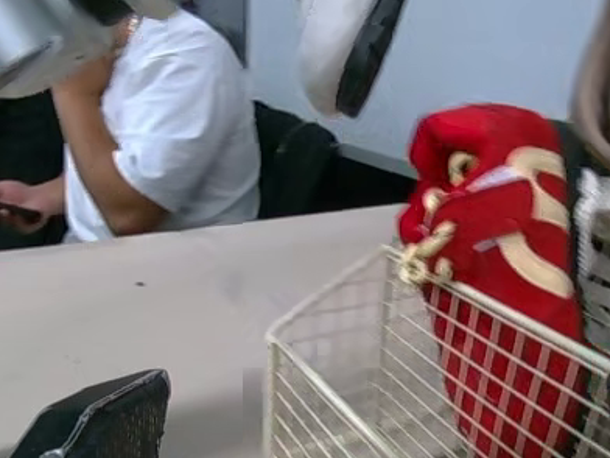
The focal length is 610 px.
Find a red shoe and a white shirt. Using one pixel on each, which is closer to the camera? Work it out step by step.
Red shoe: at (486, 223), depth ≈ 23.8 cm
White shirt: at (178, 103), depth ≈ 84.3 cm
Depths: 23.8 < 84.3
Answer: red shoe
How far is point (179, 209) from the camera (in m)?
0.900
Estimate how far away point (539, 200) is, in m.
0.239
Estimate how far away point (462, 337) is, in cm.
25.7
